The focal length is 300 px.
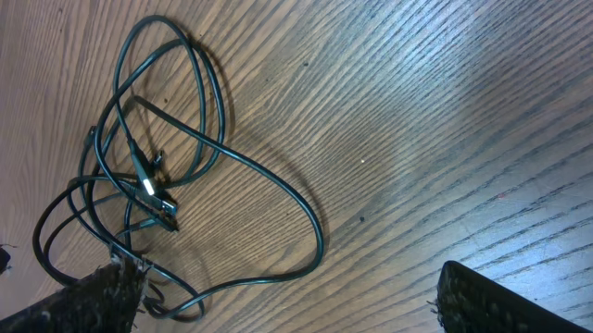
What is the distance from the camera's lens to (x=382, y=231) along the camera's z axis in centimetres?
19.1

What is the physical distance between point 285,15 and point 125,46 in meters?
0.150

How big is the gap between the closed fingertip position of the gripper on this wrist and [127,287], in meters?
0.049

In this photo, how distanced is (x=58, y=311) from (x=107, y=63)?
0.268m

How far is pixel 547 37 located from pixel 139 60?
267 millimetres

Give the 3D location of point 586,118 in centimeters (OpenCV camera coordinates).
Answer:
(12.7, -2.0, 13.0)

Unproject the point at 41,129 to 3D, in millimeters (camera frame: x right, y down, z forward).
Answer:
(-307, -43, 361)

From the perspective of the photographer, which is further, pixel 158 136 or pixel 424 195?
pixel 158 136

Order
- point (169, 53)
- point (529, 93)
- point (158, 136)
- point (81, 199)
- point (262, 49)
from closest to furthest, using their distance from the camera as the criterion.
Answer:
1. point (529, 93)
2. point (262, 49)
3. point (169, 53)
4. point (158, 136)
5. point (81, 199)

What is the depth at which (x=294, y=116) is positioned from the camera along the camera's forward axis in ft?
0.642

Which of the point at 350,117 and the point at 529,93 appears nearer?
the point at 529,93

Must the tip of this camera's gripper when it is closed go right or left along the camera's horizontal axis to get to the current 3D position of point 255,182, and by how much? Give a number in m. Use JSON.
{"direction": "left", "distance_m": 0.029}

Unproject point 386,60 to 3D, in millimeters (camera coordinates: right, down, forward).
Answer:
(50, -56, 160)

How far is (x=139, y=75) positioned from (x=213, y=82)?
78mm

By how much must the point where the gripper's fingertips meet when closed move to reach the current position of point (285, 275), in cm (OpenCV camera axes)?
(-0.6, 5.4, 14.7)

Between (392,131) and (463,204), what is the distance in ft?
0.182

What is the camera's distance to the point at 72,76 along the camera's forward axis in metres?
0.298

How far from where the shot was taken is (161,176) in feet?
0.914

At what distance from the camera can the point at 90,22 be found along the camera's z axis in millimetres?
262

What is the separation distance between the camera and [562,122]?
0.133 m

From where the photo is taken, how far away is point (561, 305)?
0.155 metres

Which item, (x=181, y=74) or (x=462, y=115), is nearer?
(x=462, y=115)

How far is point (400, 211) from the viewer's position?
0.595 feet

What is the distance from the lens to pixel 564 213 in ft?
0.469

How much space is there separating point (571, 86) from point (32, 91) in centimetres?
47.6

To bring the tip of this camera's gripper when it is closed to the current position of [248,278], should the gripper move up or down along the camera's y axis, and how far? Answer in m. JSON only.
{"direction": "down", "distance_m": 0.065}

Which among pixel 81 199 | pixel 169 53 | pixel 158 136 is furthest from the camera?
pixel 81 199
